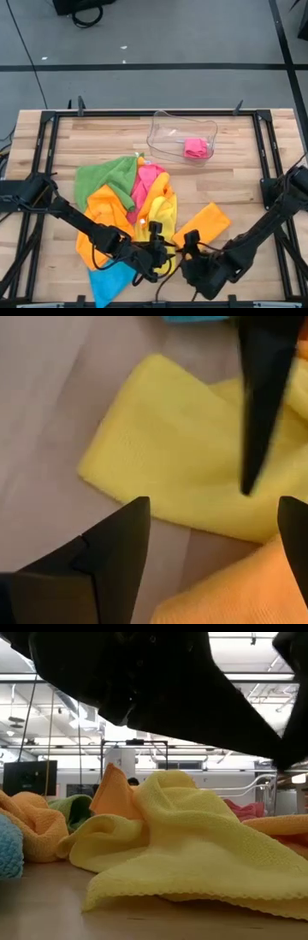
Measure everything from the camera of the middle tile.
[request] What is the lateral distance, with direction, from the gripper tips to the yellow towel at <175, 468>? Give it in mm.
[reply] left: 19
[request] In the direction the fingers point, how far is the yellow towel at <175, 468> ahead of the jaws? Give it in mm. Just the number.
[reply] 60
